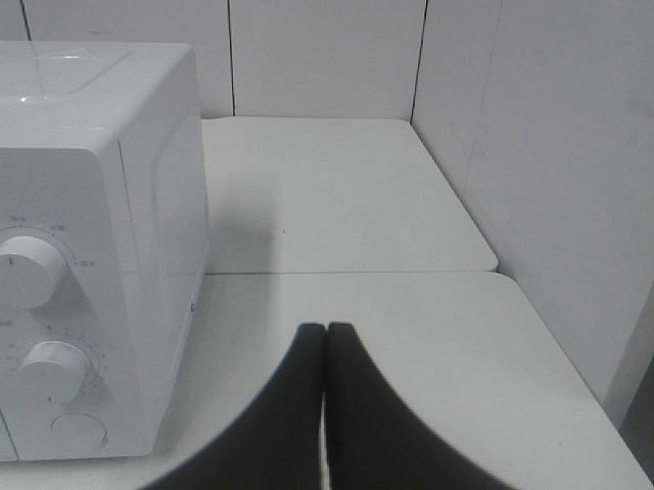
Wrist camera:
[request] Given the surface at 345,203 and the surface at 457,375, return the one closer to the camera.
[reply] The surface at 457,375
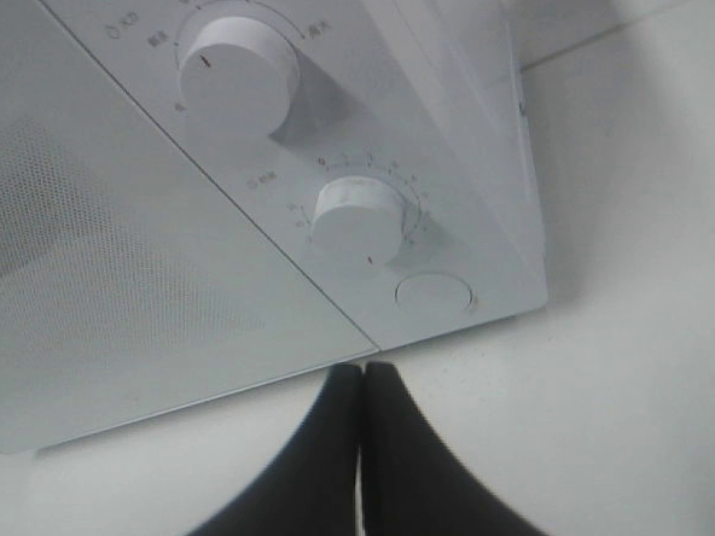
[request] Given the surface at 364,412 and the button at 435,293, return the one closer to the camera.
[reply] The surface at 364,412
